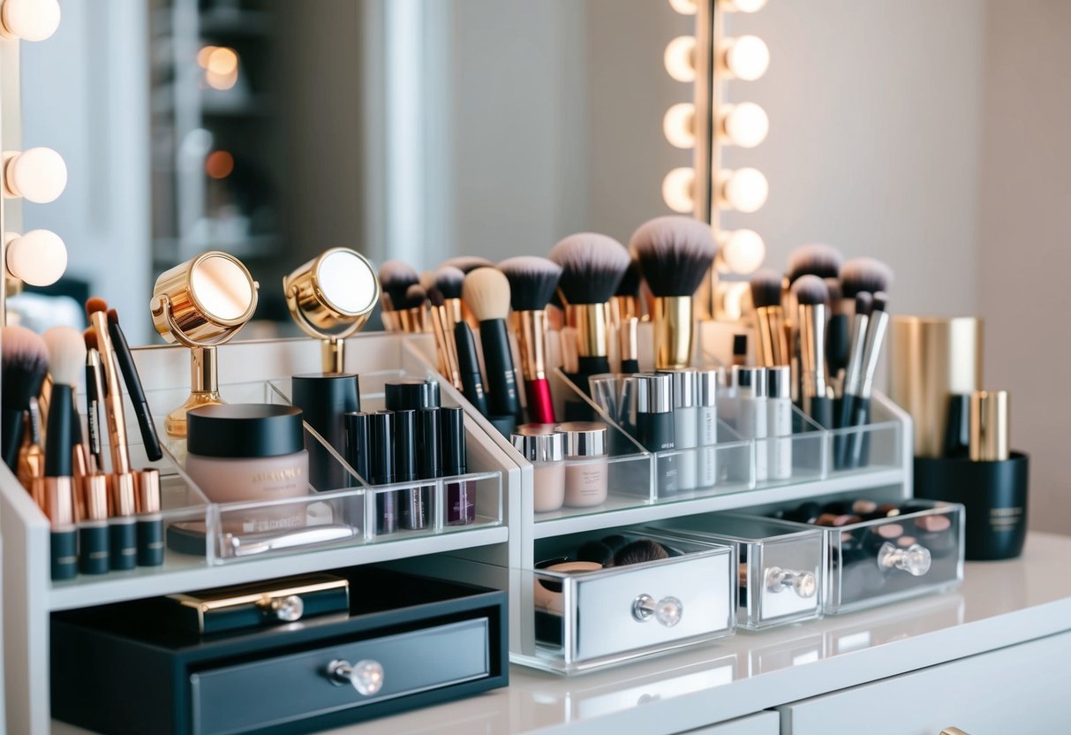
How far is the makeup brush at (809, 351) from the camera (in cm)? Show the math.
Edge pixels: (809, 274), (822, 427)
Physical size parallel to the image plane ≈ 14.1 cm
Apparent size = √((822 - 809)² + (427 - 274)²) = 154 px
Focal length ≈ 1240 px
Distance from the camera = focal length · physical size / apparent size = 1240 · 14.1 / 154 = 113.5 cm
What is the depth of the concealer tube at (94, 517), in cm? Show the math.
Edge pixels: (95, 473), (94, 574)
Physical size parallel to the image plane ≈ 5.8 cm
Apparent size = √((95 - 94)² + (574 - 473)²) = 101 px
Distance from the camera = focal length · physical size / apparent size = 1240 · 5.8 / 101 = 71.2 cm
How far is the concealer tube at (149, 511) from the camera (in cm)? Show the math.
Edge pixels: (148, 468), (151, 567)
Physical size parallel to the image plane ≈ 5.8 cm
Apparent size = √((151 - 148)² + (567 - 468)²) = 99 px
Distance from the camera = focal length · physical size / apparent size = 1240 · 5.8 / 99 = 72.6 cm
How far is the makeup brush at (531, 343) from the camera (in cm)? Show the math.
Edge pixels: (523, 256), (553, 422)
Physical size parallel to the image plane ≈ 13.9 cm
Apparent size = √((553 - 523)² + (422 - 256)²) = 169 px
Distance from the camera = focal length · physical size / apparent size = 1240 · 13.9 / 169 = 102.0 cm
